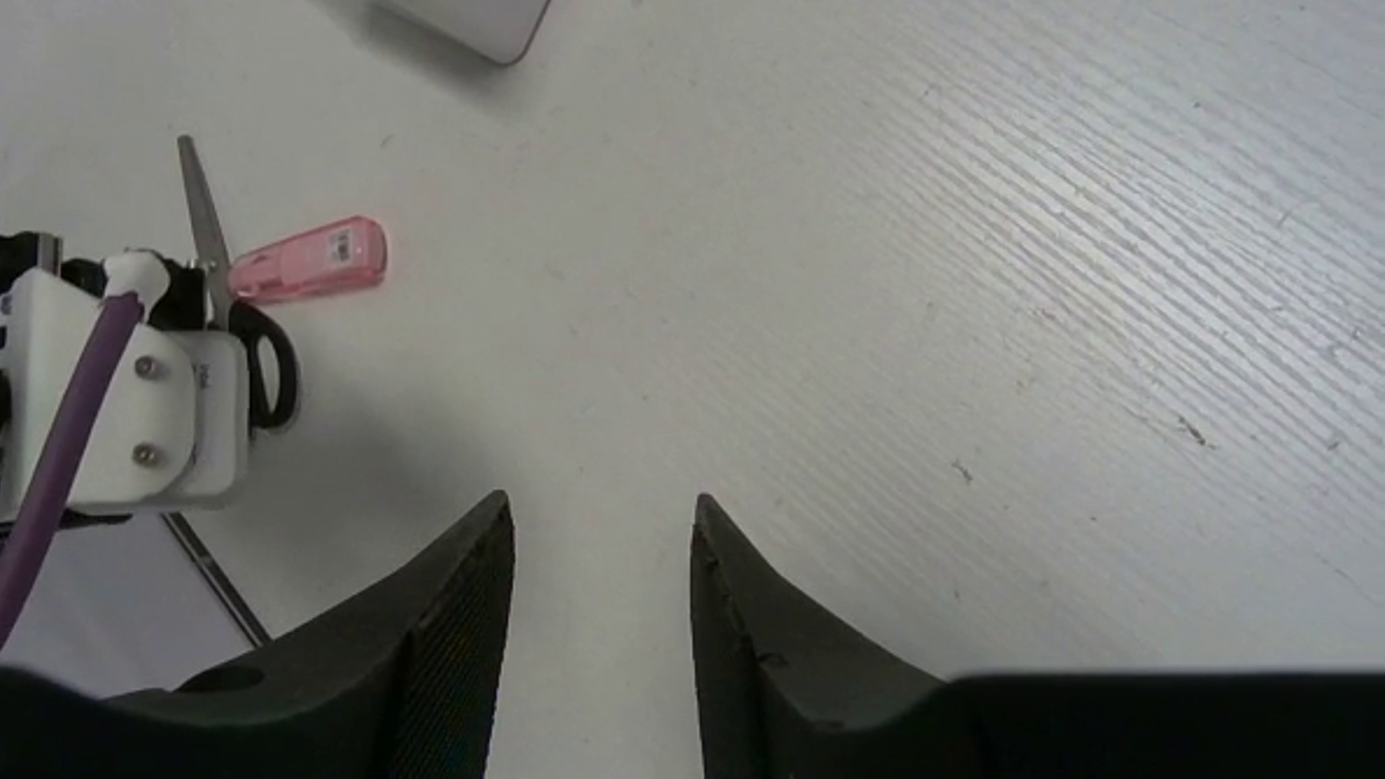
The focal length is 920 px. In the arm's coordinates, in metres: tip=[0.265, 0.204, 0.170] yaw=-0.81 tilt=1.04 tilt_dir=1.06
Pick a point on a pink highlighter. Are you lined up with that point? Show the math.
Pink highlighter: at (341, 257)
Spot straight below the gripper: (845, 501)
Gap right in the image ≈ -0.200 m
Gap up in the image ≈ 0.097 m
Image right, in the arm's axes = (cos(yaw), sin(yaw)) = (cos(-0.81), sin(-0.81)) = (0.689, -0.724)
Image up, in the arm's axes = (-sin(yaw), cos(yaw)) = (0.724, 0.689)
Move = gap right × image right + gap up × image up = -0.200 × (0.689, -0.724) + 0.097 × (0.724, 0.689) = (-0.068, 0.212) m
Goal = tip + move = (0.265, 0.204) + (-0.068, 0.212) = (0.197, 0.416) m
Distance to move = √((-0.068)² + 0.212²) = 0.223 m
Lined up (within 0.02 m)? 0.223 ≥ 0.02, so no
